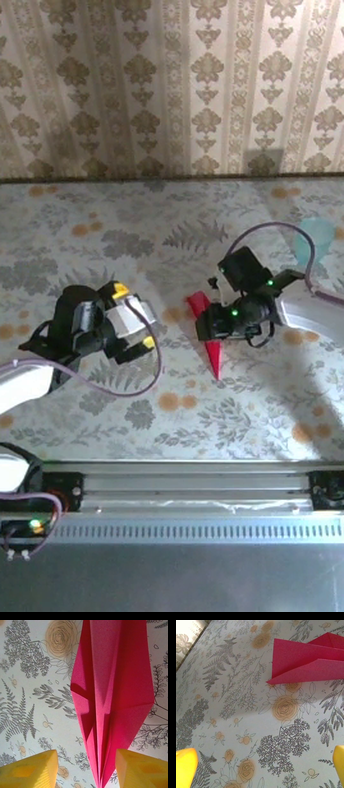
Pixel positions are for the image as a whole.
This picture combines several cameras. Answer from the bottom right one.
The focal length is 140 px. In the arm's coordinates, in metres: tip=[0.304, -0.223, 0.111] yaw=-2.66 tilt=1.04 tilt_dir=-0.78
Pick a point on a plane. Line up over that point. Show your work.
Plane: at (313, 662)
Where the gripper would land: (300, 764)
Error right in the image ≈ 0.045 m
Error up in the image ≈ 0.105 m
Image right, in the arm's axes = (cos(yaw), sin(yaw)) = (cos(-2.66), sin(-2.66)) = (-0.886, -0.463)
Image up, in the arm's axes = (-sin(yaw), cos(yaw)) = (0.463, -0.886)
Move = error right × image right + error up × image up = 0.045 × (-0.886, -0.463) + 0.105 × (0.463, -0.886) = (0.009, -0.114) m
New position = tip + move = (0.304, -0.223) + (0.009, -0.114) = (0.313, -0.337) m
Distance to move = √(0.009² + (-0.114)²) = 0.114 m
Lined up before moving (within 0.02 m)? 0.114 ≥ 0.02, so no
